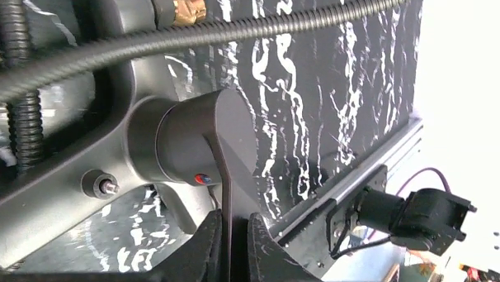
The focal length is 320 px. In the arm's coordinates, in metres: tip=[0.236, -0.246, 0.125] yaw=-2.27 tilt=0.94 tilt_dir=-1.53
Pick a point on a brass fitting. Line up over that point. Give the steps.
Brass fitting: pixel (188, 5)
Going straight down, the gripper lands at: (159, 185)
Gap right in the picture ≈ 0.048 m
Gap up in the picture ≈ 0.109 m
Picture right, in the arm's axes = (cos(yaw), sin(yaw)) = (cos(-2.27), sin(-2.27)) = (-0.644, -0.765)
Picture up, in the arm's axes = (-sin(yaw), cos(yaw)) = (0.765, -0.644)
Move = gap right * picture right + gap up * picture up = 0.048 * (-0.644, -0.765) + 0.109 * (0.765, -0.644) = (0.052, -0.107) m
Goal = tip + move = (0.236, -0.246) + (0.052, -0.107) = (0.288, -0.353) m
Length of the move = sqrt(0.052^2 + (-0.107)^2) = 0.119 m
Lined up to begin with (within 0.02 m)? 0.119 >= 0.02, so no
